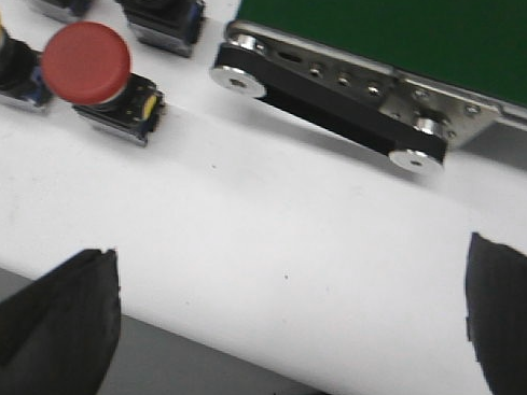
From this view, does the red button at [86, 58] appear narrower than 3 inches?
yep
To be horizontally centred in the wrist-camera photo, does the red button need to move right or left?
right
